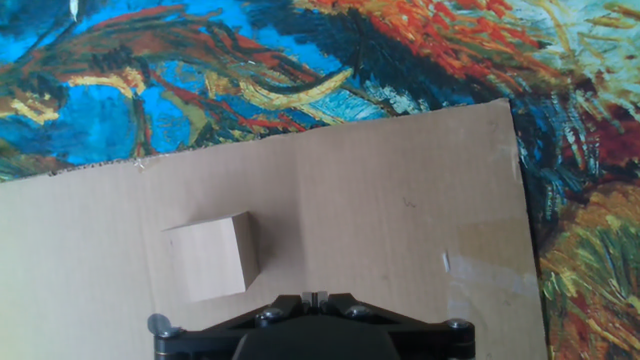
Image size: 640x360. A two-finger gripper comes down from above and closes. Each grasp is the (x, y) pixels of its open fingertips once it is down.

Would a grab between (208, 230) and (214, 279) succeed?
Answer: No

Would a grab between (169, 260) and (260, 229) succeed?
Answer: Yes

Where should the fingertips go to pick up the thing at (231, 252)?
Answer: [[168, 266], [266, 249]]

